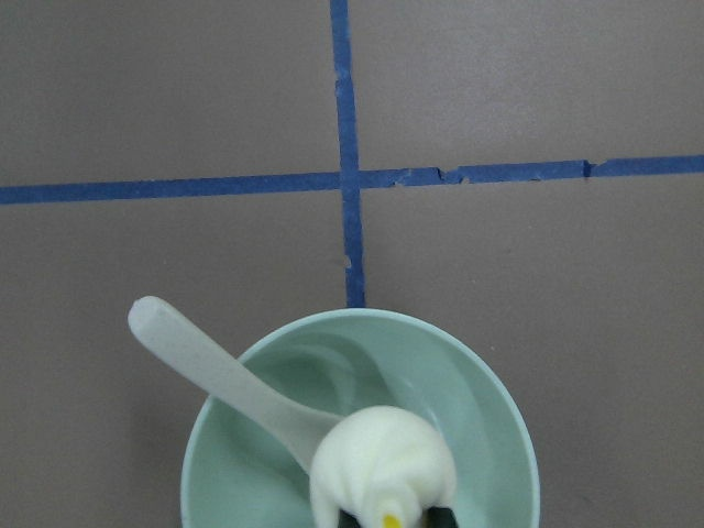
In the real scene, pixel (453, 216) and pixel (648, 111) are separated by 12.2 cm, point to point.
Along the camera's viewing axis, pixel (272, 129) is 27.4 cm out.
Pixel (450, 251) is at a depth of 26.3 cm.
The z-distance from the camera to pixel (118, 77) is 28.0 cm.
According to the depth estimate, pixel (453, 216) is 26.6 cm from the camera.
